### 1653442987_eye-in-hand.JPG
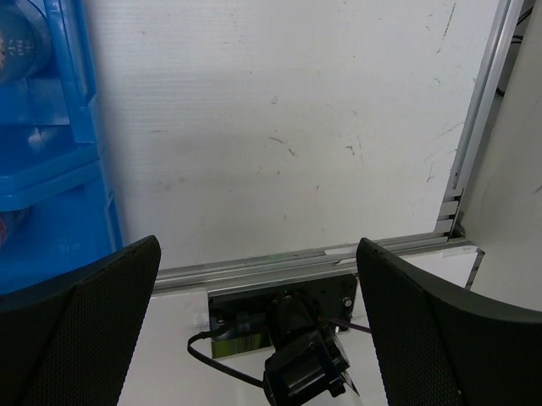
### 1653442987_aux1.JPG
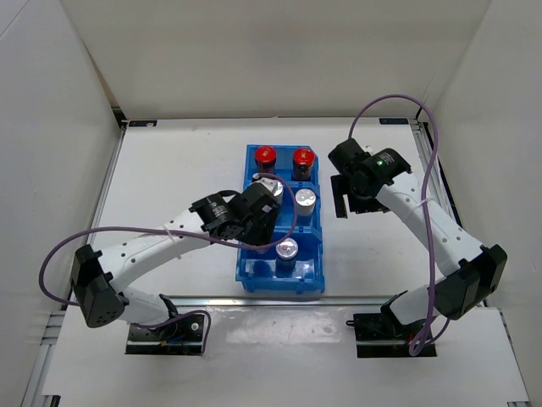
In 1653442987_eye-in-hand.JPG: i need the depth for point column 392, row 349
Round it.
0.11m

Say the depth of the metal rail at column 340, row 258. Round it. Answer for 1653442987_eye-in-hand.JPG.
0.44m

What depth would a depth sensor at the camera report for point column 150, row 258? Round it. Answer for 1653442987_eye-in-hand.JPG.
0.14m

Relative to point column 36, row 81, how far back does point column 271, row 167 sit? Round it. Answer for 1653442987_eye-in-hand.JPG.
0.09m

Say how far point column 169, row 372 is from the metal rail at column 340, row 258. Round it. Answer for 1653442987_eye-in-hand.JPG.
0.27m

